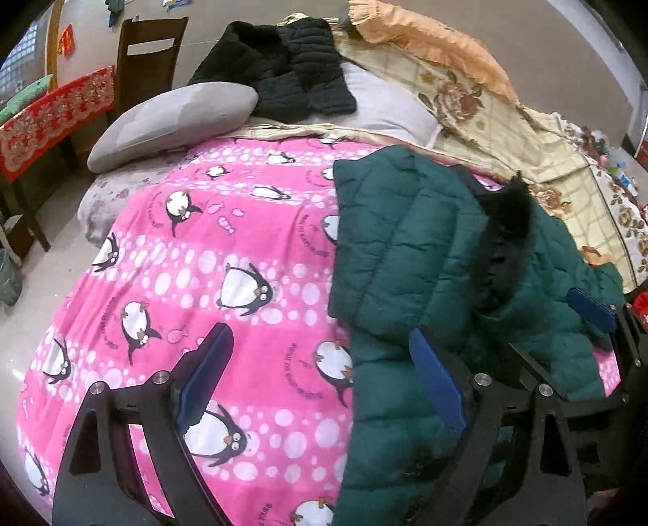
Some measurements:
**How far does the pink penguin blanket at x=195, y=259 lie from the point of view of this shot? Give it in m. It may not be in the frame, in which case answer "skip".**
0.23 m.

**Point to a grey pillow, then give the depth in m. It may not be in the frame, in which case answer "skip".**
x=170, y=121, 0.36 m

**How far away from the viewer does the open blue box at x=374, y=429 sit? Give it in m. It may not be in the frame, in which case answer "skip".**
skip

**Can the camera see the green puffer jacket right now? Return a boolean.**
True

